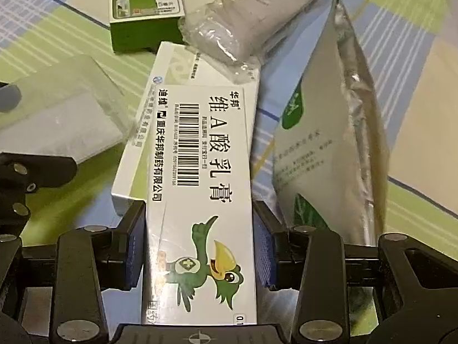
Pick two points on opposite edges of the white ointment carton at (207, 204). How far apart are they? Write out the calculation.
Real size: about 3.4 cm
Opposite edges: (145, 204), (251, 204)
Apparent size = 251 - 145 = 106 px
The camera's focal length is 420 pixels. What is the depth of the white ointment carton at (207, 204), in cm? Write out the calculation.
Depth = focal length * real size / apparent size = 420 * 3.4 / 106 = 13.5 cm
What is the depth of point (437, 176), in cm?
25.8
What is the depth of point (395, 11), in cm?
35.7
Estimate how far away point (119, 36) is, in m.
0.300
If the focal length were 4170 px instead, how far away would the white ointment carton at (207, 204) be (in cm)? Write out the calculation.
Depth = focal length * real size / apparent size = 4170 * 3.4 / 106 = 133.8 cm
